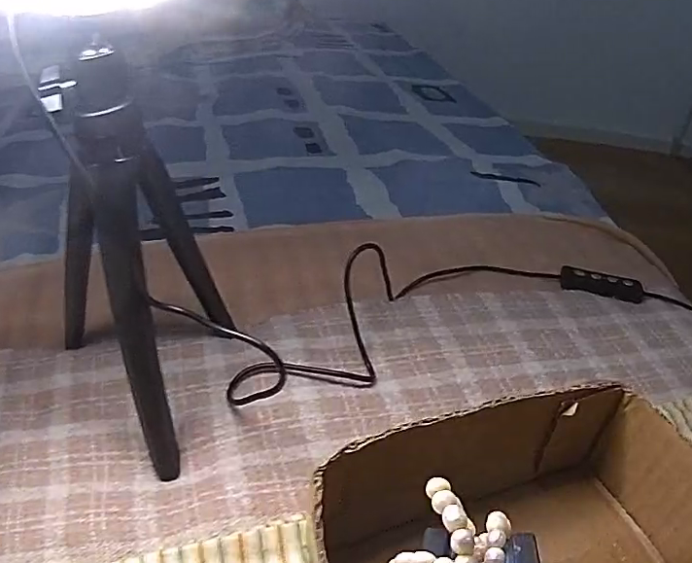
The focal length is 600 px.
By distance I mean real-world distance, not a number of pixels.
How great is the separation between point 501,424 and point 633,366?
7.01 inches

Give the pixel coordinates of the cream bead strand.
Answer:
[464,552]

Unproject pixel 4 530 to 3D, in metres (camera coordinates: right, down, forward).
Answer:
(-0.176, 0.109, 0.244)

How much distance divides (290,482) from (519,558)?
20.0cm

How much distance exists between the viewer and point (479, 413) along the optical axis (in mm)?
241

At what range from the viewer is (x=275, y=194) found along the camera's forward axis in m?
0.565

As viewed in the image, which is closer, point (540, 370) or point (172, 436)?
point (172, 436)

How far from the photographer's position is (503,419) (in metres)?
0.249

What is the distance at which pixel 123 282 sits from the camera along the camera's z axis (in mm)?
265

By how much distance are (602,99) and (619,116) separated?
4.00 inches

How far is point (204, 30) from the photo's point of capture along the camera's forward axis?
3.026 feet

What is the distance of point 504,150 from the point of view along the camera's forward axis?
73.8cm

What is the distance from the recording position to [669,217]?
4.752 feet

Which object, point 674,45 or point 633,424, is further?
point 674,45

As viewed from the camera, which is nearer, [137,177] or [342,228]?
[137,177]

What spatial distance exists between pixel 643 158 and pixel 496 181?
145.8 centimetres

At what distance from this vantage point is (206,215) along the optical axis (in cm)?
52.2

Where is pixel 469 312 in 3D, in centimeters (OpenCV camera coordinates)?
(8.5, 2.1, 40.5)
